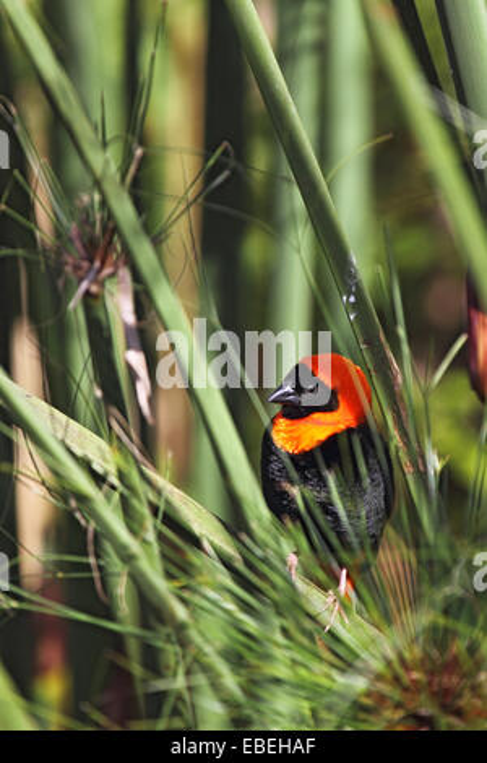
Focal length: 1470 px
[INFO] width across the bird perched on stem seen at (328, 461): 4.7 cm
